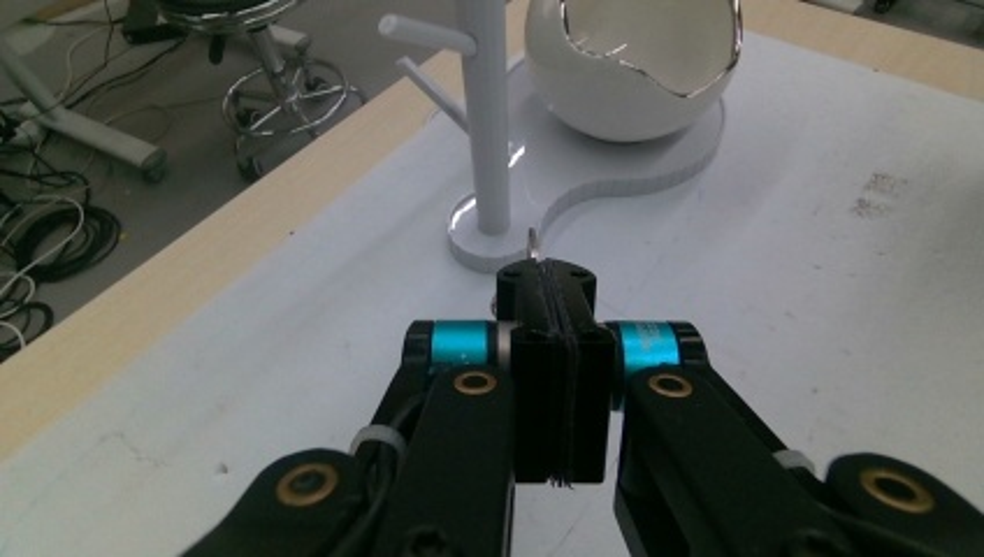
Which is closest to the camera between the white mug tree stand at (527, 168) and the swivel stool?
the white mug tree stand
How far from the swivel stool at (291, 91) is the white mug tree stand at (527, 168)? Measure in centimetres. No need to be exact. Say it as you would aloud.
one hundred eleven centimetres
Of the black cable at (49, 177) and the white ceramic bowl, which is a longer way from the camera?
the black cable
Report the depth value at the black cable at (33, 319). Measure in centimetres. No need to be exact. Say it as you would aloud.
one hundred six centimetres
